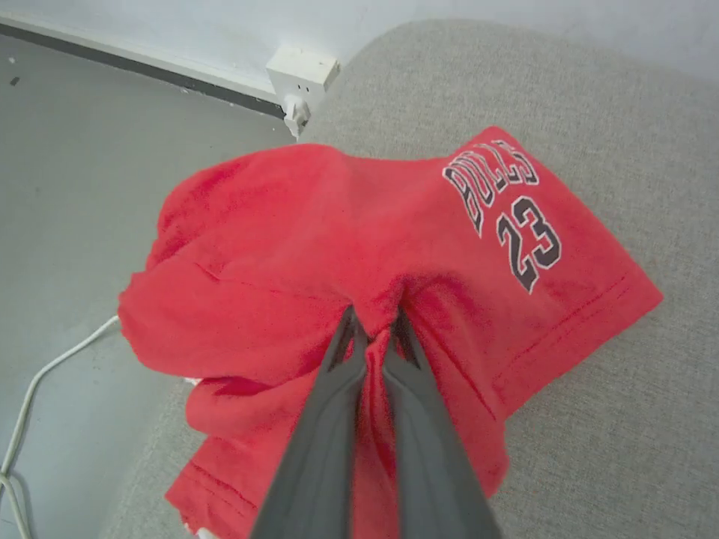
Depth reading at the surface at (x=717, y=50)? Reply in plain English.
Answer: Close to 0.267m.
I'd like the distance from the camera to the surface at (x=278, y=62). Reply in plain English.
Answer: 0.569m or so.
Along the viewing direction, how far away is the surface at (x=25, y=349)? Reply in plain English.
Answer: Somewhere near 0.627m.
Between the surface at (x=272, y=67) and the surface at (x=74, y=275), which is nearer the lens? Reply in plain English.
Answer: Should be the surface at (x=272, y=67).
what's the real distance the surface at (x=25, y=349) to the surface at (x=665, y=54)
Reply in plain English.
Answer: My estimate is 0.942m.
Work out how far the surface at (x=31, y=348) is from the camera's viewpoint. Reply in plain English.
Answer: Looks like 0.625m.
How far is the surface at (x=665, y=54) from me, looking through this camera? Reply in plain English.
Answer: I'd say 0.291m.
